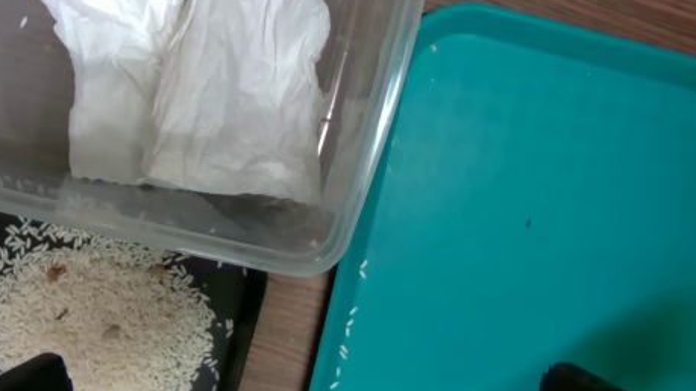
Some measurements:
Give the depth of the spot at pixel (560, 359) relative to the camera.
roughly 32.8 centimeters
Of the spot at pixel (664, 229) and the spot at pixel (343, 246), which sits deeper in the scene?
the spot at pixel (664, 229)
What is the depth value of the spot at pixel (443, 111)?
roughly 29.9 centimeters
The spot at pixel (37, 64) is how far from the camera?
roughly 25.8 centimeters
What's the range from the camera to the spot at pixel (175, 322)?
roughly 28.8 centimeters
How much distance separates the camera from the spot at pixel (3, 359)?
roughly 27.4 centimeters
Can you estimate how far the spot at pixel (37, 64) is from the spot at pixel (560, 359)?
roughly 36.3 centimeters
